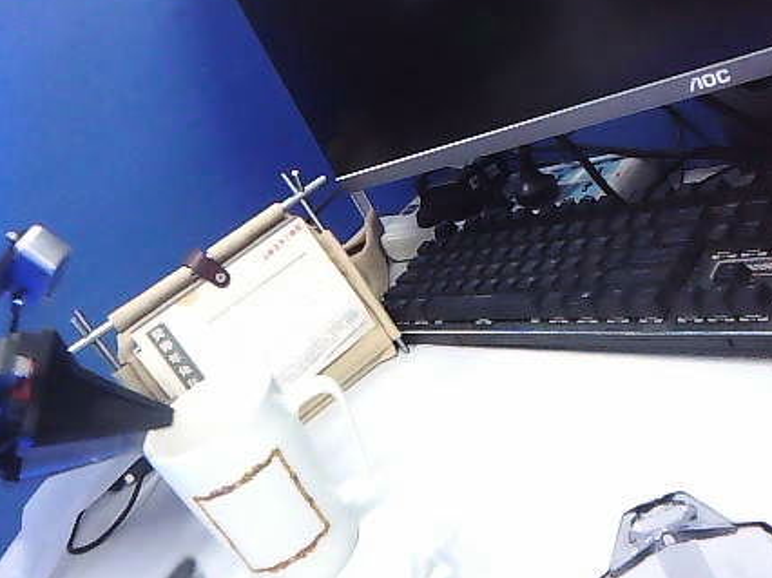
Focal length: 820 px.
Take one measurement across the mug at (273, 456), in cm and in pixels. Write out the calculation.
Physical size: about 13.5 cm
Opposite edges: (204, 382), (354, 544)
Size in pixels = sqrt((354 - 204)^2 + (544 - 382)^2) = 221 px
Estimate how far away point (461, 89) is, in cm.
58.3
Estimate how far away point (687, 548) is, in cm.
27.3
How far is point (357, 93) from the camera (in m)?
0.632
